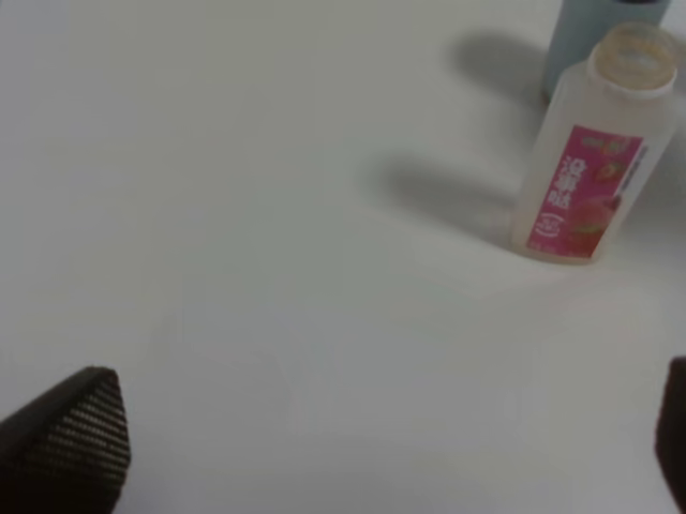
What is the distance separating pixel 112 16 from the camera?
54.5 centimetres

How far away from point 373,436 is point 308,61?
319 millimetres

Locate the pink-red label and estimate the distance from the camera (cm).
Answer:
[584, 193], 34.8 cm

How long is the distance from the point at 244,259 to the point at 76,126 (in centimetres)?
17.1

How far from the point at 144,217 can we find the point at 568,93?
25.4 cm

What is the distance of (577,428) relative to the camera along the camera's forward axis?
328 mm

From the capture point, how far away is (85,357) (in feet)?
1.12

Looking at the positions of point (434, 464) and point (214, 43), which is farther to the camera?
point (214, 43)

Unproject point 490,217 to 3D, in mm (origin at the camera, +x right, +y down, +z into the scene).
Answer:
(91, -28, 419)

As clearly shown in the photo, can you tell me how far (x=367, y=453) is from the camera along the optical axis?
1.032 ft

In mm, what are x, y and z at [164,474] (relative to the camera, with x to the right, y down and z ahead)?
(-85, 99, 303)

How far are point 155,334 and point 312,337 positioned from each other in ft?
0.28

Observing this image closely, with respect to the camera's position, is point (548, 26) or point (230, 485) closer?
point (230, 485)

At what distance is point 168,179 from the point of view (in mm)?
427

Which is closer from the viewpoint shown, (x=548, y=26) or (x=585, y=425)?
(x=585, y=425)

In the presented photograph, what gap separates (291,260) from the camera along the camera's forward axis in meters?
0.39

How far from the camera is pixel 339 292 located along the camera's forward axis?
0.38 metres

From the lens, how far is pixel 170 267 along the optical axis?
0.38m
